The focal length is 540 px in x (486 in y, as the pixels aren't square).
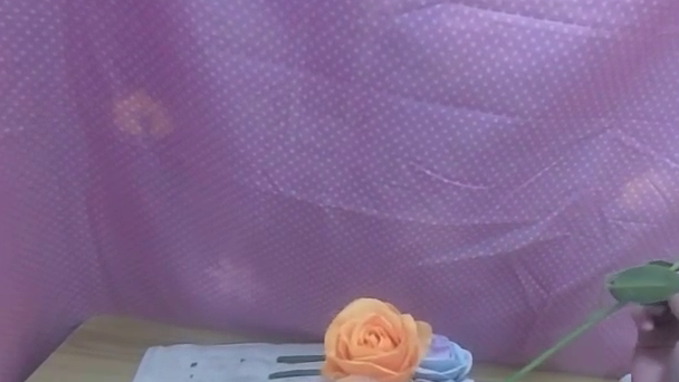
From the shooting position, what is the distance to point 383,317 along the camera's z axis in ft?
1.062

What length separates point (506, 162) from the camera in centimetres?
56.0

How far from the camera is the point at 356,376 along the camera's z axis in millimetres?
301

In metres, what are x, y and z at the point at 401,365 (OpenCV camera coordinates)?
(0.035, 0.110, 0.301)

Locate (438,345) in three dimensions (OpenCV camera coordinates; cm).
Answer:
(6.8, 11.7, 35.6)

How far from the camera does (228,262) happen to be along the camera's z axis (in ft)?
2.337

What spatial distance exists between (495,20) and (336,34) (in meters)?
0.151

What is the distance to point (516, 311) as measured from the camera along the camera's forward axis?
67.3 centimetres

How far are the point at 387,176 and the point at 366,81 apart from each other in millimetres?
114

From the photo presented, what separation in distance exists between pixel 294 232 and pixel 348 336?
34.0 centimetres

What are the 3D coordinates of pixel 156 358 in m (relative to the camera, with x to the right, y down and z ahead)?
(-0.240, 0.247, 0.744)

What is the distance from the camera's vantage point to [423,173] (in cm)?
57.1

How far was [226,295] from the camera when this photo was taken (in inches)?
29.53

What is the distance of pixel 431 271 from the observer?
64.7 centimetres

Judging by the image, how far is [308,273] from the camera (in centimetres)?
68.7
